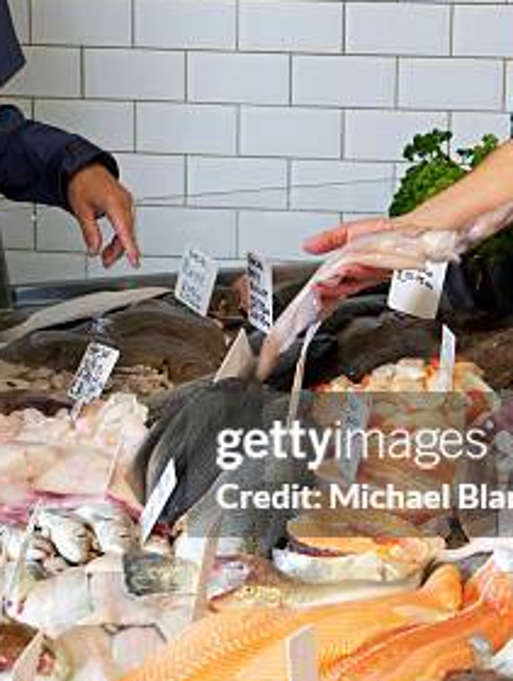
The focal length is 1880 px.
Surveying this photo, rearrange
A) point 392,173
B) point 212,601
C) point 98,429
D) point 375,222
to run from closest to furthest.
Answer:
1. point 212,601
2. point 98,429
3. point 375,222
4. point 392,173

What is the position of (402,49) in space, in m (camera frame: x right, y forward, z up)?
(0.38, 4.92, 0.76)

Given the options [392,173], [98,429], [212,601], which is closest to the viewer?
[212,601]

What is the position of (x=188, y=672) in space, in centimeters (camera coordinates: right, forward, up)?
(-6, 176, -30)

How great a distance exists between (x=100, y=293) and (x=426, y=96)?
2.36 m

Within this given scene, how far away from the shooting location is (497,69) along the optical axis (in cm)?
491

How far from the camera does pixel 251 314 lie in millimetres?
2572

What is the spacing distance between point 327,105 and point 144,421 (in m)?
2.81

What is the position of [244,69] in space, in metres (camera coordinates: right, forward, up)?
(-0.03, 4.97, 0.72)

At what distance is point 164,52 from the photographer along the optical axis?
16.3 ft

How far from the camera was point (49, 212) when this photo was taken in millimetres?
3015

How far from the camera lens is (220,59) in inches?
196

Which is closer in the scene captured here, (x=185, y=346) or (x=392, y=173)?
(x=185, y=346)

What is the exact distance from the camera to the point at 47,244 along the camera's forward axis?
2.95 m

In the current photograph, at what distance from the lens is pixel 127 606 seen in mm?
1919

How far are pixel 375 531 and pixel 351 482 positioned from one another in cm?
6

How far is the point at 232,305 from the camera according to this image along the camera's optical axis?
263 cm

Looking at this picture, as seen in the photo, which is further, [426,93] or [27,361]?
[426,93]

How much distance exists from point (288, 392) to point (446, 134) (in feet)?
3.93

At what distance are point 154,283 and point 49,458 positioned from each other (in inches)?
22.8

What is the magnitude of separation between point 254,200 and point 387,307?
50 cm

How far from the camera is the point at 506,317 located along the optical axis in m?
2.61

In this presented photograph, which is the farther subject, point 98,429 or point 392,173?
point 392,173
